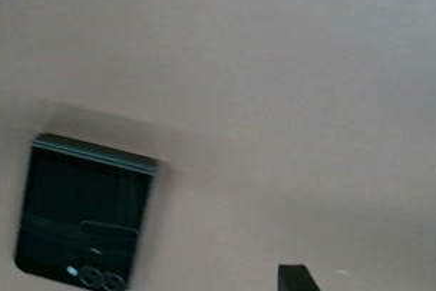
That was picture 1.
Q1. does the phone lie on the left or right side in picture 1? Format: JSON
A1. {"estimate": "left"}

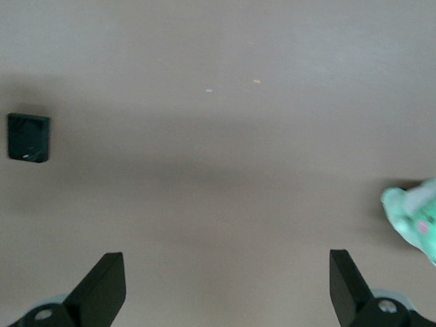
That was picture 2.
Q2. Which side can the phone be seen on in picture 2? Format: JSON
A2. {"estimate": "left"}

